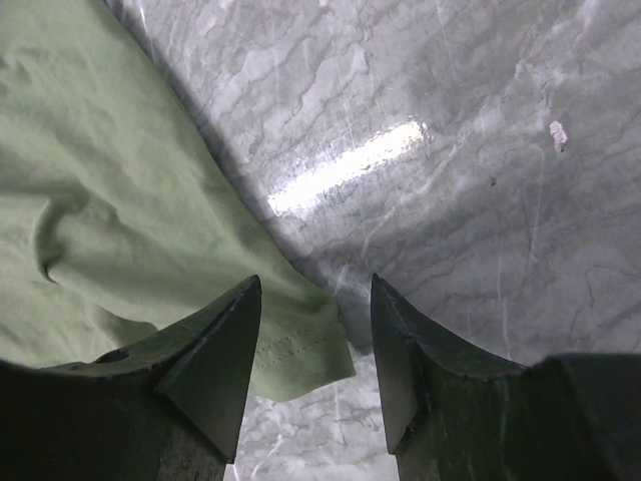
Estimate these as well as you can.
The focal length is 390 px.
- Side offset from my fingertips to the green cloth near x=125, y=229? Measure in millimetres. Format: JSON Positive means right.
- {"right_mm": -97}
